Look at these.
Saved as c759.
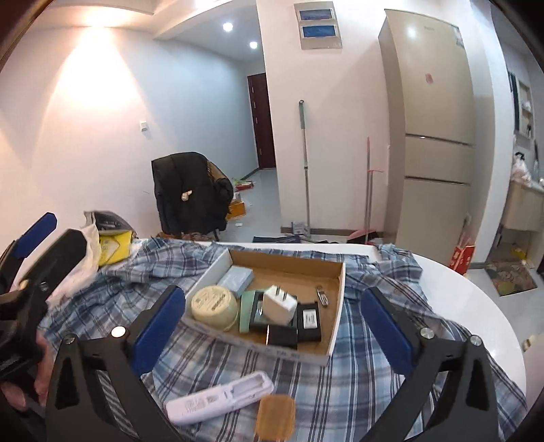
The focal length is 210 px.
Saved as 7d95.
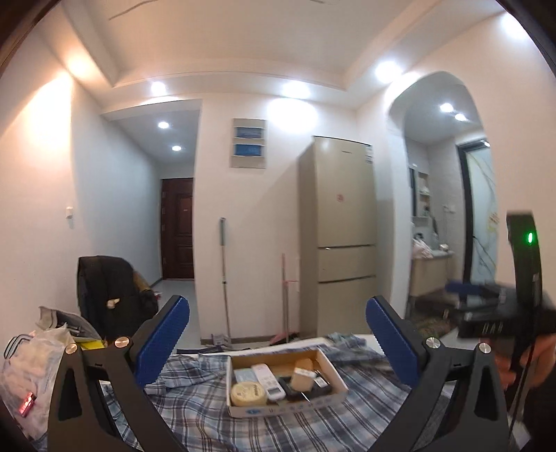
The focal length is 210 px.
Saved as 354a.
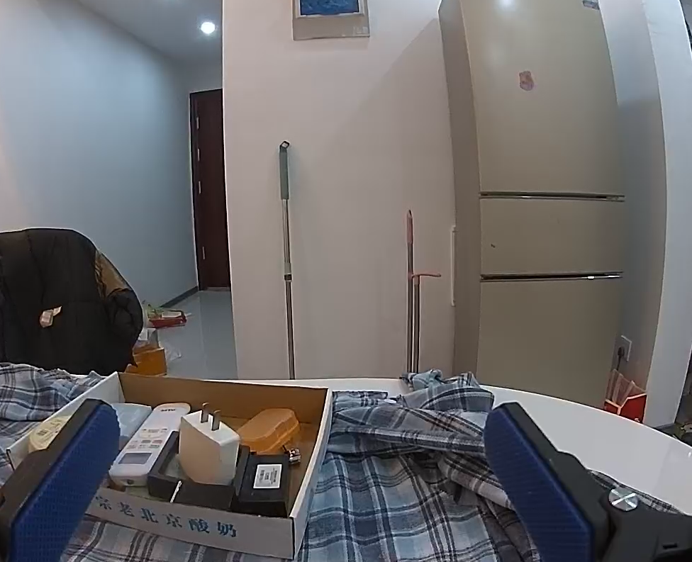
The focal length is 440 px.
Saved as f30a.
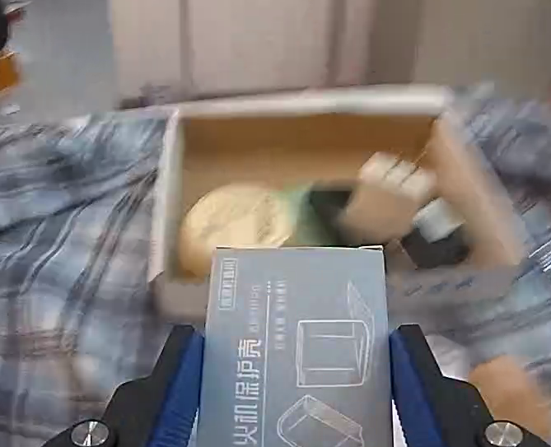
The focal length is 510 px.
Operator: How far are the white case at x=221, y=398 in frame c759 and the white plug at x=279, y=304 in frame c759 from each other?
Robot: 0.151 metres.
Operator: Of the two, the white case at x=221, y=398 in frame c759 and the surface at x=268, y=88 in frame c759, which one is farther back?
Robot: The surface at x=268, y=88 in frame c759.
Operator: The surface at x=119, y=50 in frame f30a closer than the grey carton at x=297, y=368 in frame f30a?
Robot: No.
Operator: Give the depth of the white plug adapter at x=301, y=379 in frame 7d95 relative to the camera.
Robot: 0.371 metres.
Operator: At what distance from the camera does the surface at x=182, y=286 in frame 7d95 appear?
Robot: 3.709 metres.
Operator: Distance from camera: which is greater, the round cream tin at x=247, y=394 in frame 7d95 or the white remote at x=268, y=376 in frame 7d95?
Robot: The white remote.
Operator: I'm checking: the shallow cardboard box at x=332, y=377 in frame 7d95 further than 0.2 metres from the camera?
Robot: Yes.
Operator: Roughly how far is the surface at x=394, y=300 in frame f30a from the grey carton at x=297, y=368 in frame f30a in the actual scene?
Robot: 0.212 metres.
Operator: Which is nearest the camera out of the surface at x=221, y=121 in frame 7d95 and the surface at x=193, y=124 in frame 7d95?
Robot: The surface at x=221, y=121 in frame 7d95.
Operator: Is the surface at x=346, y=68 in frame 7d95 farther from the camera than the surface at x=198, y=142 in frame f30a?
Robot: Yes.
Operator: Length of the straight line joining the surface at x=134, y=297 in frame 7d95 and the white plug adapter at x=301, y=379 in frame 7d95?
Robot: 1.387 metres.
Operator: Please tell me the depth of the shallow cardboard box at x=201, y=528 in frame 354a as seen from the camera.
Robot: 0.237 metres.
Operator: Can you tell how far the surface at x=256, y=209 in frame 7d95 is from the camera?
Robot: 1.885 metres.
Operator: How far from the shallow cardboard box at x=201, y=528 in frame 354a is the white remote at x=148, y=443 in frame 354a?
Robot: 0.119 metres.
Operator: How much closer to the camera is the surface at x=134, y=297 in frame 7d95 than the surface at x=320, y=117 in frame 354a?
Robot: 0.477 metres.
